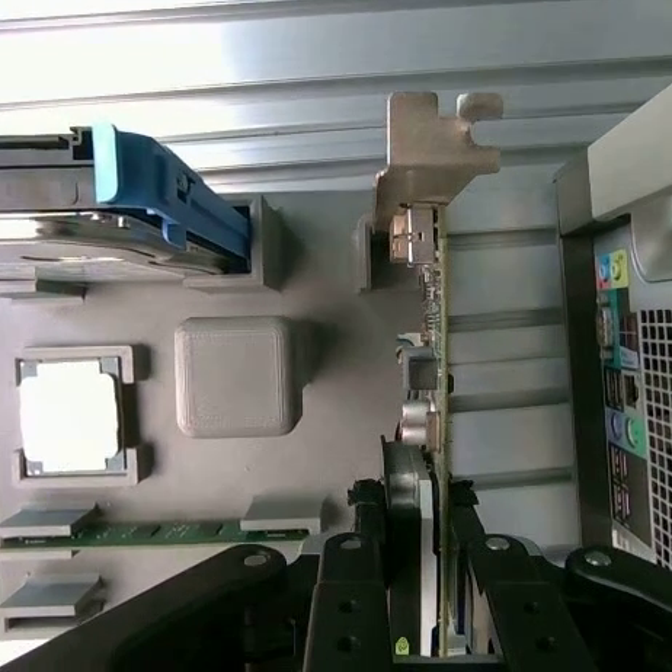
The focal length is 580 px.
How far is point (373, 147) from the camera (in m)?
0.28
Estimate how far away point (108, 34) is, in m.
0.28
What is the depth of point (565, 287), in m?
0.27
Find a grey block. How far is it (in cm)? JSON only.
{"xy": [240, 389], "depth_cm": 13.6}
